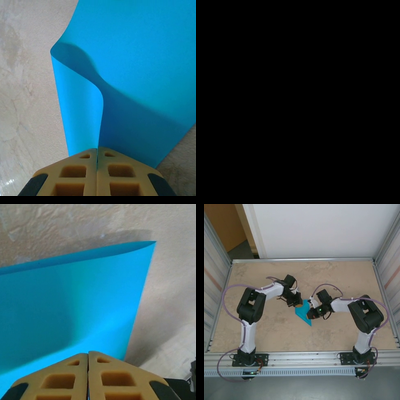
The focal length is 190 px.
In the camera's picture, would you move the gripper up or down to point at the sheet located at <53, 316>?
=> up
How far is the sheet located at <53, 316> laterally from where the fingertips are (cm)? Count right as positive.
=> -1.5
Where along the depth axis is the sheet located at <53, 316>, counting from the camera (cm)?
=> 8.4
